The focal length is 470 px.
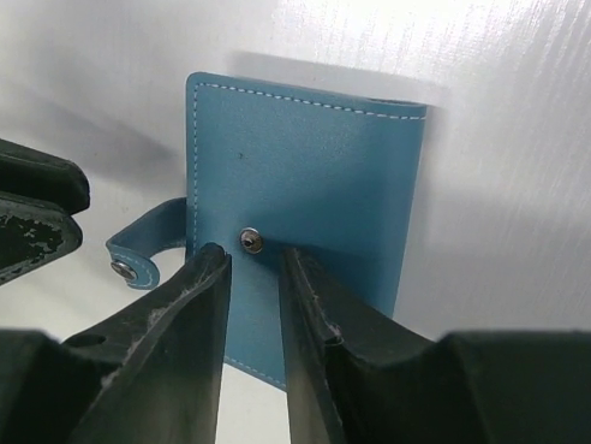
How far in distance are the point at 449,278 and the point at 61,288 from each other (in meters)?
0.191

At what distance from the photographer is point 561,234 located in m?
0.139

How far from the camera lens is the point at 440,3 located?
13.0 centimetres

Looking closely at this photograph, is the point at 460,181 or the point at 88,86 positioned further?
the point at 88,86

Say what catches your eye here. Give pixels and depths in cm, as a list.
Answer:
- card holder [302,213]: 14.8 cm

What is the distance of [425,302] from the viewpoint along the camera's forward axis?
162 mm

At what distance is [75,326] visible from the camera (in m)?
0.245

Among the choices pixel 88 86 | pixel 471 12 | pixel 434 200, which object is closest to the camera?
pixel 471 12

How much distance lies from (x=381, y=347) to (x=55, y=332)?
237mm

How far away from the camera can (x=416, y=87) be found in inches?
5.50

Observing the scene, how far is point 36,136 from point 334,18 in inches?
5.91

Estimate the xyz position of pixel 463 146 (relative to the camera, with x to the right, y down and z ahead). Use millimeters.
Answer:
(49, -22, 141)

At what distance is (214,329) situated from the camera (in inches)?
4.36

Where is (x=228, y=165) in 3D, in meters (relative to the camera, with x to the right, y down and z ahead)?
(-0.022, -0.019, 0.155)

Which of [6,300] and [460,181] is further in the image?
[6,300]

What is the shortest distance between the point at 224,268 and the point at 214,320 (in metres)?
0.019

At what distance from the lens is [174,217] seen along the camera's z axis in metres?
0.172

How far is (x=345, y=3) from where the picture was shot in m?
0.139
